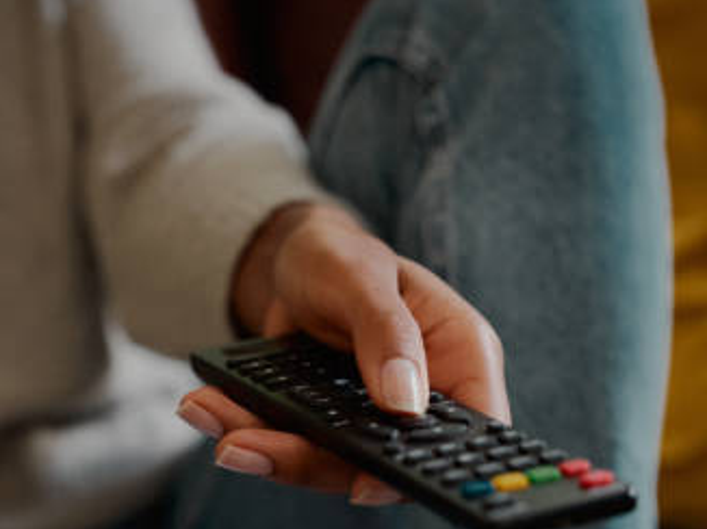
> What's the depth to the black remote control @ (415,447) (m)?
0.45
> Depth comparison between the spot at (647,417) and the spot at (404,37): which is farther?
spot at (404,37)
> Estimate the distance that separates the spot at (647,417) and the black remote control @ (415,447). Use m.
0.17
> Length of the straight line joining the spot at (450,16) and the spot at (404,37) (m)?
0.03
